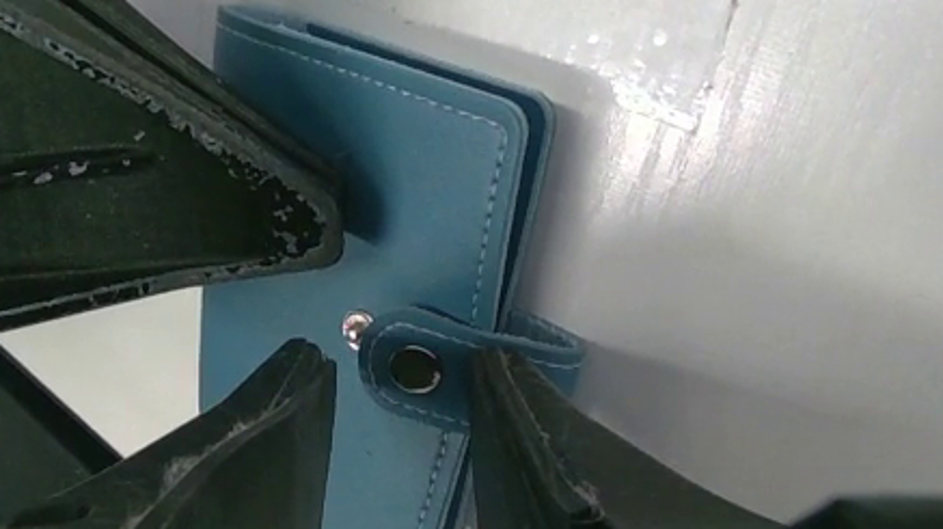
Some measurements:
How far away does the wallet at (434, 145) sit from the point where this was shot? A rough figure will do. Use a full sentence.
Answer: From the viewpoint of this photo, the wallet at (434, 145) is 14 cm away.
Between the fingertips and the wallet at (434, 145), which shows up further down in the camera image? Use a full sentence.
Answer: In the camera image, the fingertips appear further down.
